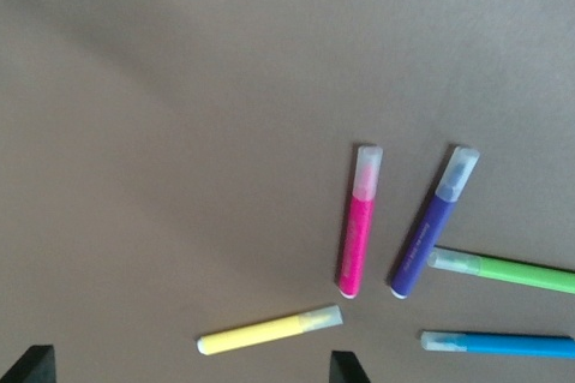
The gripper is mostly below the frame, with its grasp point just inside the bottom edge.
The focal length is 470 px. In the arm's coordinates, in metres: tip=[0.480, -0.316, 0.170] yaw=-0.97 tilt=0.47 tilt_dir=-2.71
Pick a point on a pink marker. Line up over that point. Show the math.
Pink marker: at (369, 155)
Spot straight below the gripper: (226, 155)
Error right in the image ~ 0.093 m
Error up in the image ~ 0.004 m
Image right, in the arm's axes = (cos(yaw), sin(yaw)) = (cos(-0.97), sin(-0.97)) = (0.565, -0.825)
Image up, in the arm's axes = (-sin(yaw), cos(yaw)) = (0.825, 0.565)
Move = error right * image right + error up * image up = 0.093 * (0.565, -0.825) + 0.004 * (0.825, 0.565) = (0.056, -0.074) m
Goal = tip + move = (0.480, -0.316) + (0.056, -0.074) = (0.536, -0.390) m
Length of the move = sqrt(0.056**2 + (-0.074)**2) = 0.093 m
Lined up before the move (within 0.02 m)? 0.093 >= 0.02, so no
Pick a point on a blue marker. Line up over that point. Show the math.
Blue marker: at (465, 157)
Spot straight below the gripper: (226, 155)
Error right in the image ~ 0.153 m
Error up in the image ~ 0.004 m
Image right, in the arm's axes = (cos(yaw), sin(yaw)) = (cos(-0.97), sin(-0.97)) = (0.565, -0.825)
Image up, in the arm's axes = (-sin(yaw), cos(yaw)) = (0.825, 0.565)
Move = error right * image right + error up * image up = 0.153 * (0.565, -0.825) + 0.004 * (0.825, 0.565) = (0.090, -0.124) m
Goal = tip + move = (0.480, -0.316) + (0.090, -0.124) = (0.570, -0.440) m
Length of the move = sqrt(0.090**2 + (-0.124)**2) = 0.153 m
Lined up before the move (within 0.02 m)? 0.153 >= 0.02, so no
